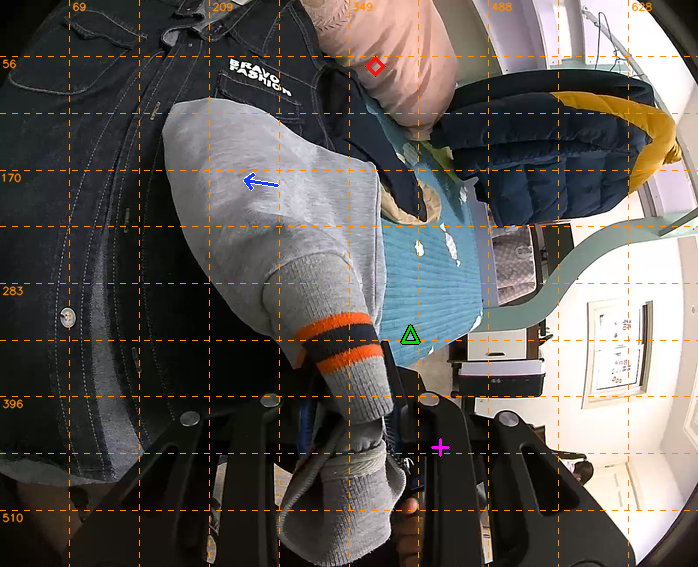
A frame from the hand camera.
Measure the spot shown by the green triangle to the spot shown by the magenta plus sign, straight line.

Around 0.469 meters

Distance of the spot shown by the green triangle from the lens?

Around 0.508 meters

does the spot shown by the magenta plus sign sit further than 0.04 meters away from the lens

Yes

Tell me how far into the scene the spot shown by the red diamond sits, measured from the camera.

Around 0.359 meters

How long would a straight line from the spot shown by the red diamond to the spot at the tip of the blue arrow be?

Around 0.415 meters

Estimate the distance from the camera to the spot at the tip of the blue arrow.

Around 0.125 meters

